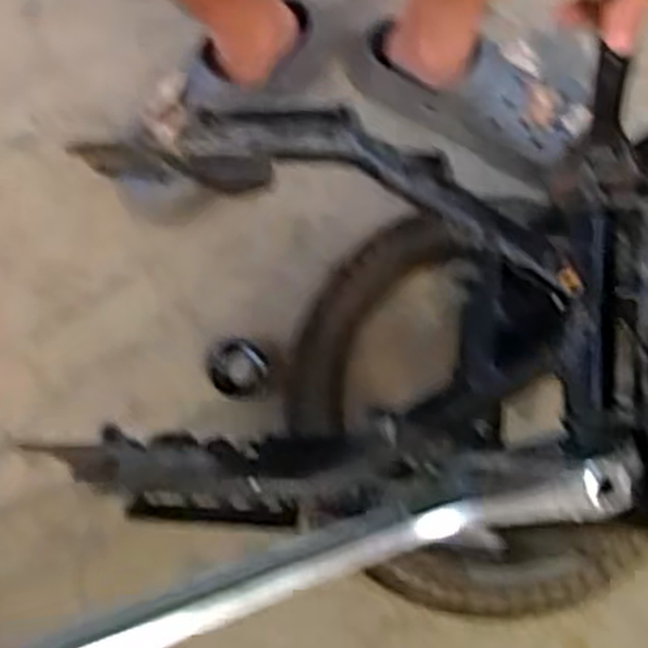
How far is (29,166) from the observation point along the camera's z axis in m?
0.963

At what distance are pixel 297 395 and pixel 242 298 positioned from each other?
126 mm

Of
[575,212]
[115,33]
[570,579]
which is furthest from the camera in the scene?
[115,33]

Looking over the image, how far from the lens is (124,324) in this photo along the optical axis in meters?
0.926

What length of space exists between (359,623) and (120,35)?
64.8 centimetres

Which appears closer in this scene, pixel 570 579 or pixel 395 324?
pixel 570 579

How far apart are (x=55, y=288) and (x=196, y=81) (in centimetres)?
24.6

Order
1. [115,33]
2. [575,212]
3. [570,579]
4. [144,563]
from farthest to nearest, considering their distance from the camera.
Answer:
[115,33]
[144,563]
[570,579]
[575,212]

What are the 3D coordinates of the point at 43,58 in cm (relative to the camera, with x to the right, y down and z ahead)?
(-29.3, -28.3, 100.2)

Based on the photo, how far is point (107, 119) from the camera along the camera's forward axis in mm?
975

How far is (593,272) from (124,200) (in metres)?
0.562

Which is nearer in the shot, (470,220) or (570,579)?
(470,220)

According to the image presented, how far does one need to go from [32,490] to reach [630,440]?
2.054 feet

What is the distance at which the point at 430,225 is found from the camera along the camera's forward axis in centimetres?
84.5

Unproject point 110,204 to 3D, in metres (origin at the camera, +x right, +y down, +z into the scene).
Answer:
(-0.208, -0.121, 0.941)

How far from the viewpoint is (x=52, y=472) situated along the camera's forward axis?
91.8 centimetres

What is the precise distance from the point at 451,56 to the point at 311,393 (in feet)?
1.093

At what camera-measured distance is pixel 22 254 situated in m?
0.952

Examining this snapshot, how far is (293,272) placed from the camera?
36.19 inches

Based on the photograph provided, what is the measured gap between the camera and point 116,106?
0.983 m

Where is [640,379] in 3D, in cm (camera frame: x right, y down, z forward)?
(16.3, 2.8, 46.4)

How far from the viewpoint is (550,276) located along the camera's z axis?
1.617 feet
